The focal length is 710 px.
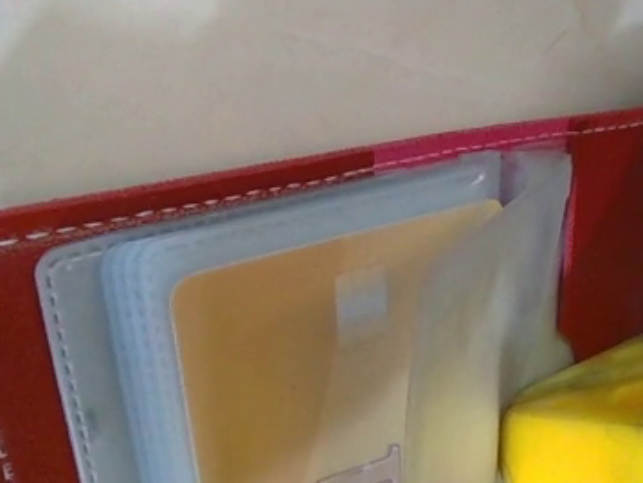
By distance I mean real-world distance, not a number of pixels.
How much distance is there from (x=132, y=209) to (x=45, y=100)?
15 millimetres

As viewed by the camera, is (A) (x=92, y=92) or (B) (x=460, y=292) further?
(B) (x=460, y=292)

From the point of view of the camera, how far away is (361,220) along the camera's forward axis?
0.098 m

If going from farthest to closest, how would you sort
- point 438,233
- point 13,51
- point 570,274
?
1. point 570,274
2. point 438,233
3. point 13,51

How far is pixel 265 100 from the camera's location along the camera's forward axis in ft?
0.315

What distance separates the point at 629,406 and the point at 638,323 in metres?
0.050

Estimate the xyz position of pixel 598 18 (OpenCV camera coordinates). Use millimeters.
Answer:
(50, -40, 126)

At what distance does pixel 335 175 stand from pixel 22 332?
0.147 feet

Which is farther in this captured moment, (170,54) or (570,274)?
(570,274)

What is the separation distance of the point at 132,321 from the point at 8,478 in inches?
0.92

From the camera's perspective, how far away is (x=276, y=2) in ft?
0.308

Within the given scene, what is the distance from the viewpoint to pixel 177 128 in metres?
0.091

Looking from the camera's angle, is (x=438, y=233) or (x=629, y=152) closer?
(x=438, y=233)

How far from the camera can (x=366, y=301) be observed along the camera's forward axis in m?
0.102

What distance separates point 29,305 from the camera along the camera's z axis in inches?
3.18

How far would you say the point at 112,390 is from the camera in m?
0.086

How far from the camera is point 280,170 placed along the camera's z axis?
0.096 m

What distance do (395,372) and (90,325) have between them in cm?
4.6

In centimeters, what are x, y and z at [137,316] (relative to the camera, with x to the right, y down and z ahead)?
(-2.1, 0.9, 8.3)

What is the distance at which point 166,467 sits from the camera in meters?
0.089

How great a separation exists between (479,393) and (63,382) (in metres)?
0.066

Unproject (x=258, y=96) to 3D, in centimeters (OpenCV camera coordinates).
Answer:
(-0.8, -1.9, 9.5)

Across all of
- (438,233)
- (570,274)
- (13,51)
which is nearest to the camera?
(13,51)
